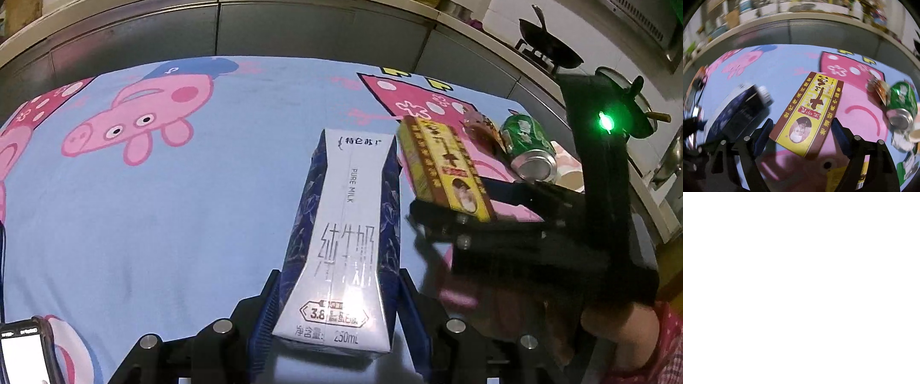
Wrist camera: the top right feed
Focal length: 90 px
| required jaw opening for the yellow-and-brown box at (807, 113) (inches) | 2.3 |
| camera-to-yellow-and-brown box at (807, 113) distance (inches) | 4.3 |
